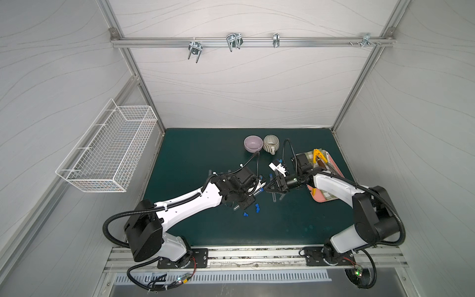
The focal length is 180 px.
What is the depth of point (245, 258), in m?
0.761
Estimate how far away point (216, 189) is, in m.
0.543
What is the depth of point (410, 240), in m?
0.727
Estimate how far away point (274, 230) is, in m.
0.823
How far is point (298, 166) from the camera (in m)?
0.742
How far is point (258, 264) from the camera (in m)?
0.740
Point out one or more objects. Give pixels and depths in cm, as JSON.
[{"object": "aluminium base rail", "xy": [222, 259], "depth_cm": 75.6}, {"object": "yellow tongs", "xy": [316, 152], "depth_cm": 106.6}, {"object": "grey ribbed mug", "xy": [271, 142], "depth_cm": 106.8}, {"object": "purple bowl", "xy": [253, 144], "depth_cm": 112.0}]
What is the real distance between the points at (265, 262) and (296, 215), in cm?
25.2
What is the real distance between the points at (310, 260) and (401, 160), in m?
0.565
